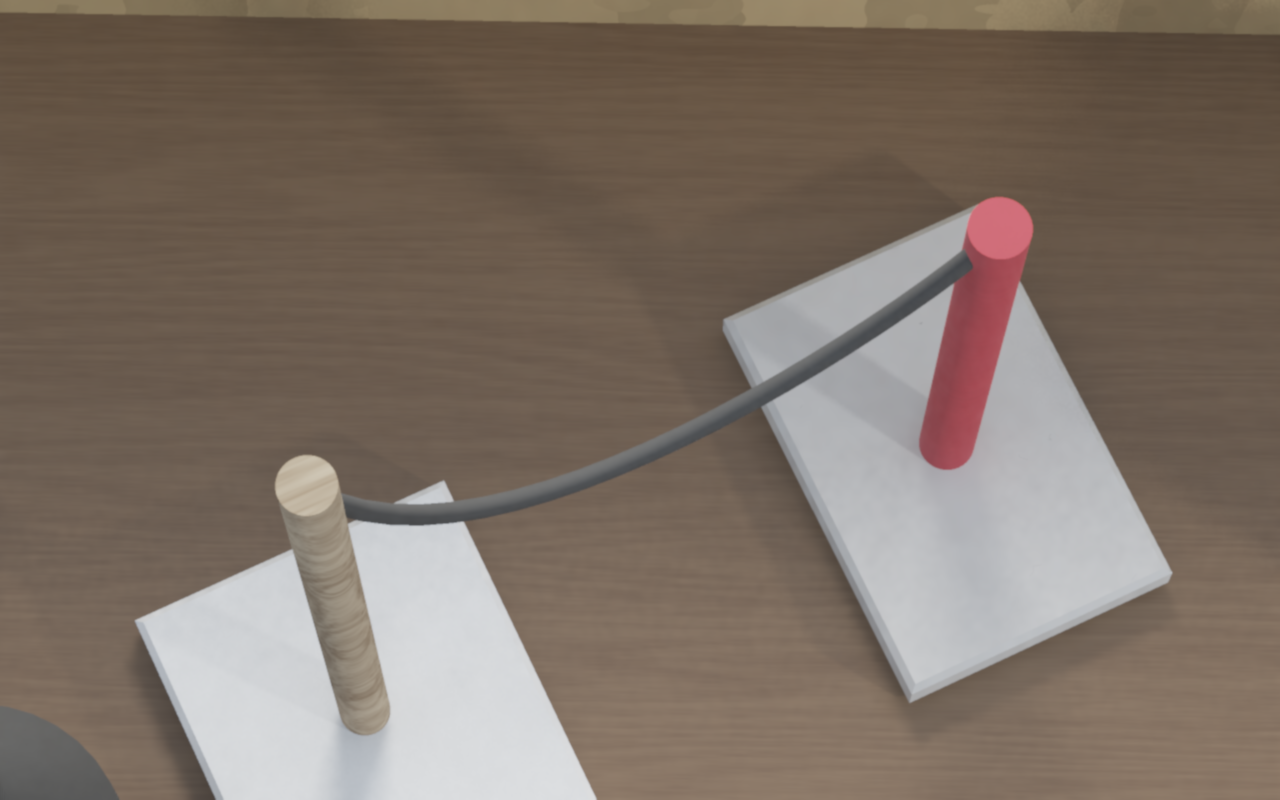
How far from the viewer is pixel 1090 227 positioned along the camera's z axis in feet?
4.40

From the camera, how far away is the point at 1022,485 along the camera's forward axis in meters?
1.30

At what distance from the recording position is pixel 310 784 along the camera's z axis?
127.9cm

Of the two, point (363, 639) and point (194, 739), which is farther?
point (194, 739)

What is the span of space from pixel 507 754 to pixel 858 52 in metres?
0.24

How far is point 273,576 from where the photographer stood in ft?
4.25

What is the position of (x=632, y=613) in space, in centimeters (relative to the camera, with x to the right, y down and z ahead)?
(-0.2, 6.2, 130.9)

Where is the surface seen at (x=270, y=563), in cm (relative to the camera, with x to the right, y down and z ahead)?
(-10.6, 4.7, 129.8)

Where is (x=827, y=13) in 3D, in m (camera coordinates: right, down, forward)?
(0.056, -0.115, 1.349)

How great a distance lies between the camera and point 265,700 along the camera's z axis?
128.6cm

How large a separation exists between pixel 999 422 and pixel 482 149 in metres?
0.18

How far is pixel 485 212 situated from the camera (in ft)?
4.41

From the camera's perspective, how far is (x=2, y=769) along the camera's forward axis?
1.06 metres

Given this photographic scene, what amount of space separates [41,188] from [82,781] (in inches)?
11.80

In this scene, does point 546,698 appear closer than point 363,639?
No

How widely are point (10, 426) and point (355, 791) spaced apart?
0.15 m

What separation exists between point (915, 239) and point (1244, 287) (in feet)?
0.33

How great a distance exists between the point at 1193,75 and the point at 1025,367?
11.1 cm

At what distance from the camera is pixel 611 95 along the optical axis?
1.35 meters

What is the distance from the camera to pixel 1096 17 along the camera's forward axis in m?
1.35
